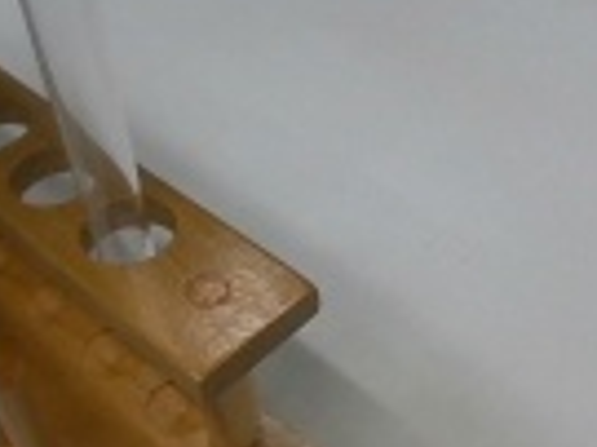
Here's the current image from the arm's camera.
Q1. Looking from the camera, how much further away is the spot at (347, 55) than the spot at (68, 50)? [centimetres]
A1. Around 23.7 centimeters.

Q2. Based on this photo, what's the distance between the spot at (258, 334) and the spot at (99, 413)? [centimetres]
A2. Around 9.2 centimeters.

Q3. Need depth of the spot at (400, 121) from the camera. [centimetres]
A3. Around 38.9 centimeters.

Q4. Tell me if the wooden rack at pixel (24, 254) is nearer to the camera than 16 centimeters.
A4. No.

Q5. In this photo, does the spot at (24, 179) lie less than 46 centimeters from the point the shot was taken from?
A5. Yes.

